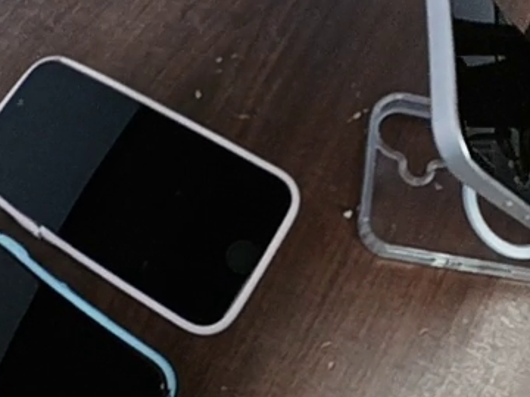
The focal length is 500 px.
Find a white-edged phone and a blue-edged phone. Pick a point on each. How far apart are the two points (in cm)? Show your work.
White-edged phone: pixel (131, 191), depth ~ 20.2 cm
Blue-edged phone: pixel (18, 346), depth ~ 18.4 cm
Difference across the image ~ 7.9 cm
Depth difference = 20.2 - 18.4 = 1.8 cm
Distance = sqrt(difference across the image**2 + depth difference**2) = sqrt(7.9**2 + 1.8**2) = 8.1 cm
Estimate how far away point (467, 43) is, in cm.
12.3
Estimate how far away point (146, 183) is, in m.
0.203
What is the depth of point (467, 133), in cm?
11.2
